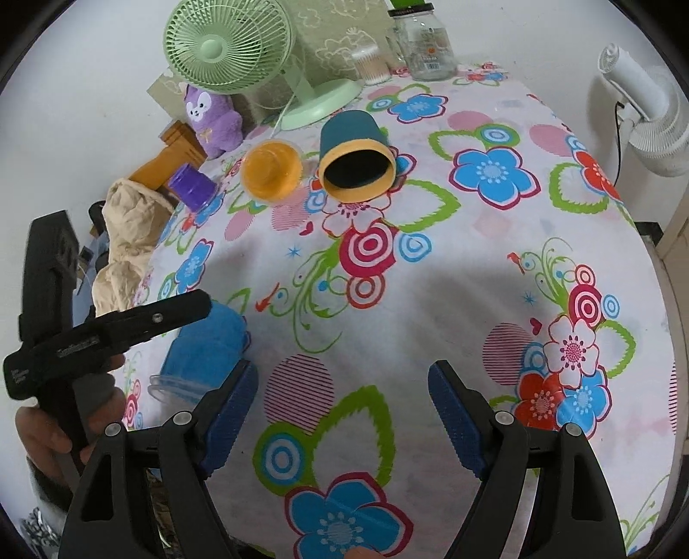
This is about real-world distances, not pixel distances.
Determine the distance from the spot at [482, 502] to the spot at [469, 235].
170 mm
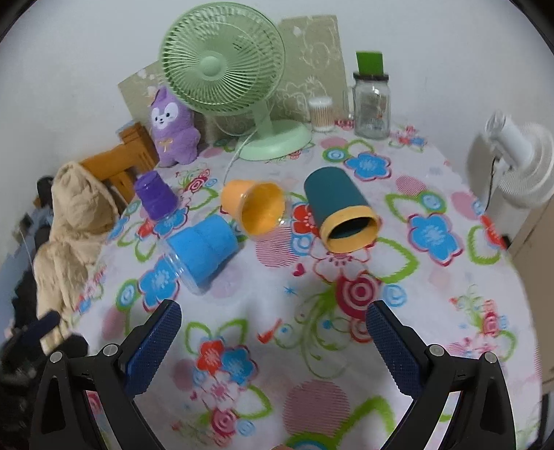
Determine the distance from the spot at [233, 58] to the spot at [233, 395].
421 mm
